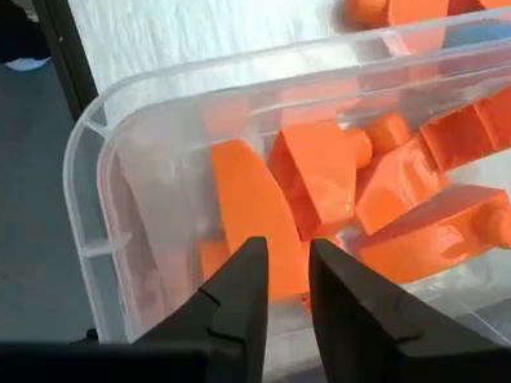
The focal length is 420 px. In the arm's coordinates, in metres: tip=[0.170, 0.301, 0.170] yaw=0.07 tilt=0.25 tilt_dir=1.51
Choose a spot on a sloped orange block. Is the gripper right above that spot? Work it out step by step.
Sloped orange block: at (400, 181)
Spot straight below the gripper: (262, 195)
Gap right in the picture ≈ 0.085 m
Gap up in the picture ≈ 0.005 m
Picture right, in the arm's axes = (cos(yaw), sin(yaw)) = (cos(0.07), sin(0.07)) = (0.998, 0.070)
Picture up, in the arm's axes = (-sin(yaw), cos(yaw)) = (-0.070, 0.998)
Move = gap right * picture right + gap up * picture up = 0.085 * (0.998, 0.070) + 0.005 * (-0.070, 0.998) = (0.084, 0.011) m
New position = tip + move = (0.170, 0.301) + (0.084, 0.011) = (0.254, 0.312) m
Distance to move = sqrt(0.084^2 + 0.011^2) = 0.085 m
Lined up (within 0.02 m)? 0.085 >= 0.02, so no
